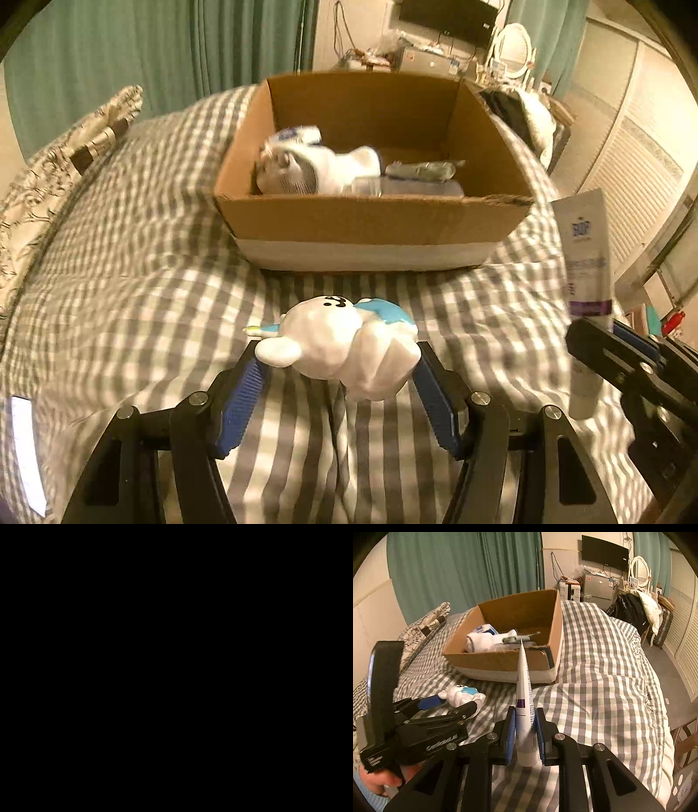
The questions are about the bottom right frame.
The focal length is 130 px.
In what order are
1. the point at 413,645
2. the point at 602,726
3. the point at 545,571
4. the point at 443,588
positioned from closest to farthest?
the point at 602,726 < the point at 413,645 < the point at 443,588 < the point at 545,571

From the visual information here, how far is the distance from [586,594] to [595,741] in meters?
1.727

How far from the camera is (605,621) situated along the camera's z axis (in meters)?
0.257

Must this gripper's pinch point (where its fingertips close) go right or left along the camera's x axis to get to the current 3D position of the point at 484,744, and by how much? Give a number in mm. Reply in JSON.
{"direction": "left", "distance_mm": 25}

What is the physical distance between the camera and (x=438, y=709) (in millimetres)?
203

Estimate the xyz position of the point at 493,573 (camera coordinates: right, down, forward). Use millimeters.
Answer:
(-508, -1636, 1605)

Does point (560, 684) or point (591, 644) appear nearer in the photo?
point (560, 684)

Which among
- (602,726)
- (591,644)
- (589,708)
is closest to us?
(602,726)

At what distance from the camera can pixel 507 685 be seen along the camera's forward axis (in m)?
0.260

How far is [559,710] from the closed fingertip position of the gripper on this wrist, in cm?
6.7

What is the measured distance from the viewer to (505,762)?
0.203 feet

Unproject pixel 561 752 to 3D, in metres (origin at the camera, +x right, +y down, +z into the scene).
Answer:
(0.020, 0.043, 0.064)

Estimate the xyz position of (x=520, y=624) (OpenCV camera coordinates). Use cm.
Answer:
(-1.5, -14.4, 34.6)

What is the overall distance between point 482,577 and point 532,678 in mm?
2124

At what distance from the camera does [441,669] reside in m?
0.301

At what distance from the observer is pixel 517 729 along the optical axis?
106 mm

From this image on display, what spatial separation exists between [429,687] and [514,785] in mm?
249

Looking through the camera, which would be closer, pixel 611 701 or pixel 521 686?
pixel 521 686

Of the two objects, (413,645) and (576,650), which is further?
(413,645)

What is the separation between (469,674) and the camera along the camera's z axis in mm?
263

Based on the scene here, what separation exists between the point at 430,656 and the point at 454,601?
113.8 cm

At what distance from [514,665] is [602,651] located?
0.180m

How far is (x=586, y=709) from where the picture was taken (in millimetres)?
170

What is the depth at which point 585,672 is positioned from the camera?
0.214 metres

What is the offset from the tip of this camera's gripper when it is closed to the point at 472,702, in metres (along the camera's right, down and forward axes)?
(-0.075, -0.001, 0.041)

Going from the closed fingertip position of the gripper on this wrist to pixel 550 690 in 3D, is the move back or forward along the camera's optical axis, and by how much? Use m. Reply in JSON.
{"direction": "forward", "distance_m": 0.076}

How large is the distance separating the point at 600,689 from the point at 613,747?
0.281 ft
